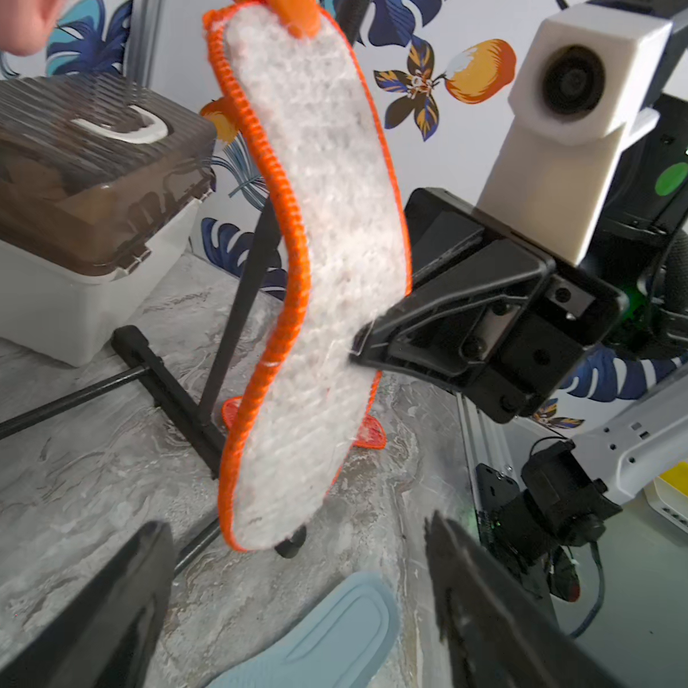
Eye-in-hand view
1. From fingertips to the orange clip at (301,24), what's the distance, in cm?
13.2 cm
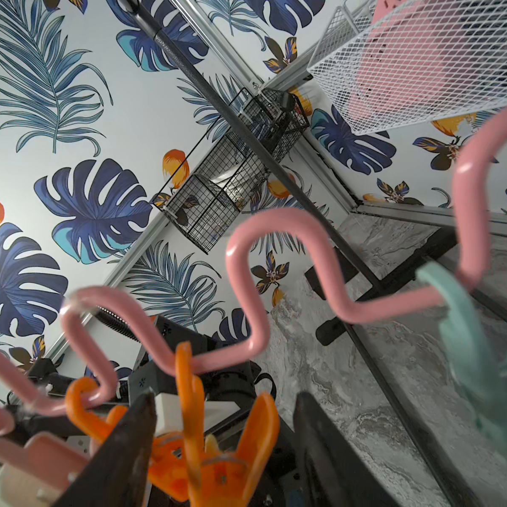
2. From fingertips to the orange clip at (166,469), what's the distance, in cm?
3.9 cm
